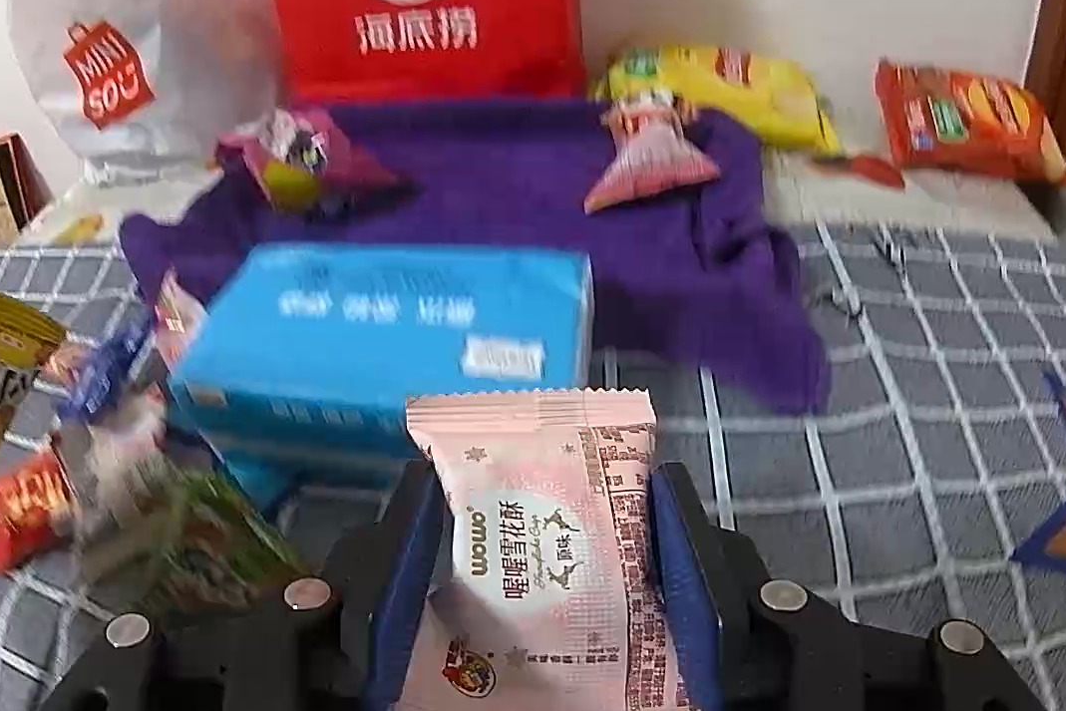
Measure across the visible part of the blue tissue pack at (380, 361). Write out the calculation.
Physical span ≈ 9.4 cm
Edge pixels: (378, 485), (382, 248)
Apparent span = sqrt((382 - 378)^2 + (485 - 248)^2) = 237 px
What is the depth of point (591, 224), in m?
0.349
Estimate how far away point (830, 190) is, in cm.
38.3
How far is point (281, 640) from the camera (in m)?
0.064
